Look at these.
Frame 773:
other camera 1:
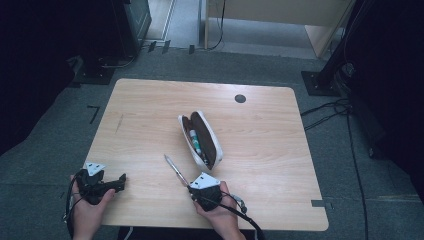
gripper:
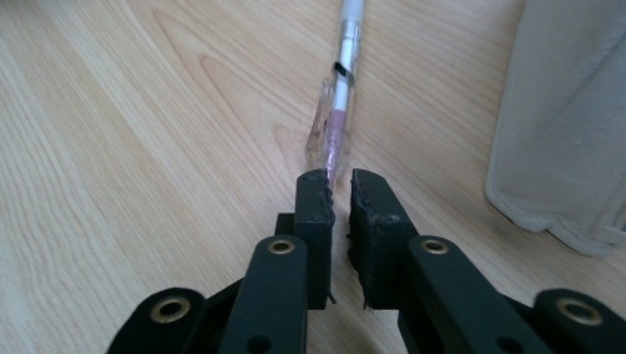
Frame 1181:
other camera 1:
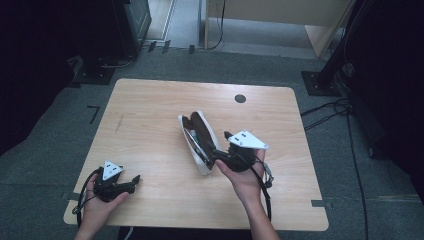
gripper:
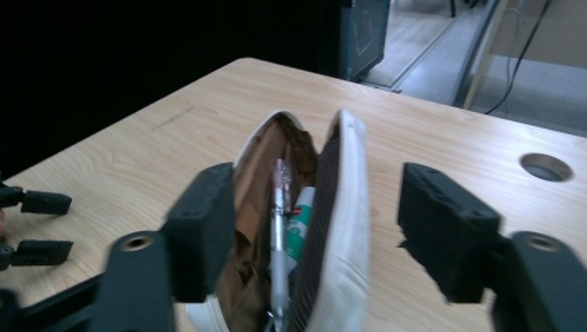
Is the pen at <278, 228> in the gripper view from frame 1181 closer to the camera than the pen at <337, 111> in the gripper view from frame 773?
no
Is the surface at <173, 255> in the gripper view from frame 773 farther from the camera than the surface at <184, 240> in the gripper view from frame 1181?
yes
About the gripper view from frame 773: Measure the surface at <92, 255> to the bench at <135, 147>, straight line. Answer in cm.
about 4.5 centimeters
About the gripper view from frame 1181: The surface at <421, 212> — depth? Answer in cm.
about 8.3 centimeters
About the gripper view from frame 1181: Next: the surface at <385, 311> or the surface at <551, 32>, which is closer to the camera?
the surface at <385, 311>
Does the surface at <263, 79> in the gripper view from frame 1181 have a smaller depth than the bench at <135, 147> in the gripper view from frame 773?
no
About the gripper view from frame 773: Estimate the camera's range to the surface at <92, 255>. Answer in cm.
about 10.9 centimeters
